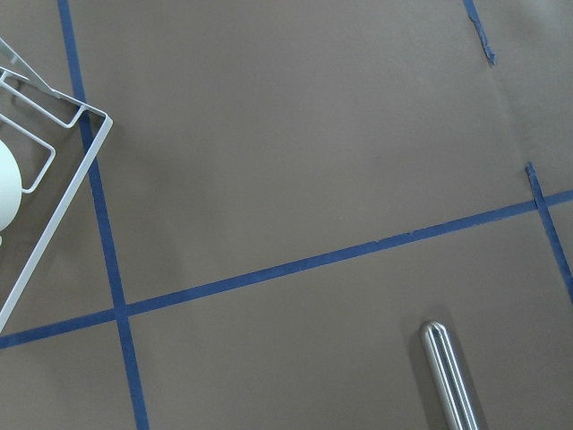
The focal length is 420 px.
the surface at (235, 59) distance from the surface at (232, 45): 15 mm
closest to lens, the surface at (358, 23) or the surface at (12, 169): The surface at (12, 169)
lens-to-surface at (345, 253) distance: 379 mm
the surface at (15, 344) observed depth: 348 mm
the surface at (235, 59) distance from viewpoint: 405 mm
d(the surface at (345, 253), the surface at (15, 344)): 292 mm
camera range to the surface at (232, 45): 407 mm
